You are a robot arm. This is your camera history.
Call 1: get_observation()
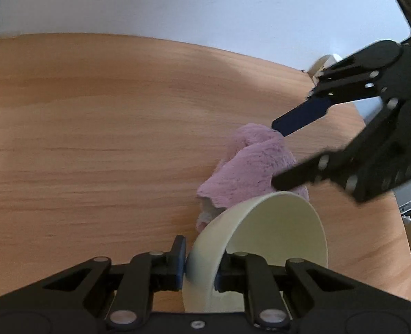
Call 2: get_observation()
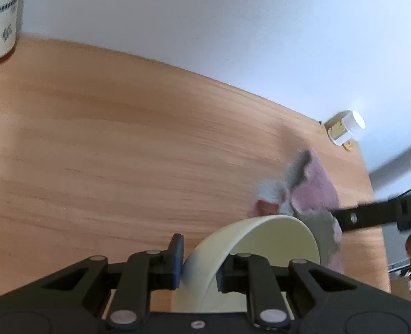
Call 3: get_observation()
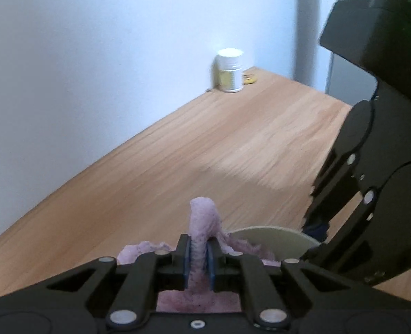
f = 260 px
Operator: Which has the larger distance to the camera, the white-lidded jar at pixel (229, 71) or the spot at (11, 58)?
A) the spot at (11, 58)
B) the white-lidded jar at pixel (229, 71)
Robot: B) the white-lidded jar at pixel (229, 71)
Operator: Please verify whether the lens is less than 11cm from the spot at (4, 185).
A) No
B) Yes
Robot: A) No
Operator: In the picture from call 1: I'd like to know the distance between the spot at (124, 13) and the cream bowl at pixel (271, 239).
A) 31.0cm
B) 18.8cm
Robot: A) 31.0cm
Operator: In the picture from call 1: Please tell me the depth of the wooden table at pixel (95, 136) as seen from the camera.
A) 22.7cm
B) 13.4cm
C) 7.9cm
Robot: A) 22.7cm
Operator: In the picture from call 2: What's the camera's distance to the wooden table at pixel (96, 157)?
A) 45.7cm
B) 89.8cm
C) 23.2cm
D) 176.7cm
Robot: C) 23.2cm
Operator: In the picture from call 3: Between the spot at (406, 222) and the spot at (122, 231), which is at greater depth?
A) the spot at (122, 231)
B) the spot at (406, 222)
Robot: A) the spot at (122, 231)
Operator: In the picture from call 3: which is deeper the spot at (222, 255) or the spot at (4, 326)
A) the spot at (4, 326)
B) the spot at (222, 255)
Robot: B) the spot at (222, 255)
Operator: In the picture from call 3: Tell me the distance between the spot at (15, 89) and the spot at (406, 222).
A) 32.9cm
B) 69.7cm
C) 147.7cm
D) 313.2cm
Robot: A) 32.9cm
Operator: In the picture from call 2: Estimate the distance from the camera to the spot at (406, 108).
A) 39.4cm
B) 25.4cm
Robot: A) 39.4cm
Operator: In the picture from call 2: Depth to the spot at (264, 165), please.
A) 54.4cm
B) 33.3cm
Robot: B) 33.3cm
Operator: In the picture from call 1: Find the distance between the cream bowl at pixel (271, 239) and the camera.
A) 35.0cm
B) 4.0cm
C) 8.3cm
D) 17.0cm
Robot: D) 17.0cm
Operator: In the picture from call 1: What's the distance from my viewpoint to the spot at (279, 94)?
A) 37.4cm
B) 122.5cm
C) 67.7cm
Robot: A) 37.4cm
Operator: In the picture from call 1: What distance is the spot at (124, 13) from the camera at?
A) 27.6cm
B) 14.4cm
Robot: A) 27.6cm
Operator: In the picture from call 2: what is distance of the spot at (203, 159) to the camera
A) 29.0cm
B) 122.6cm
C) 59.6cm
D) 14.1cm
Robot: A) 29.0cm
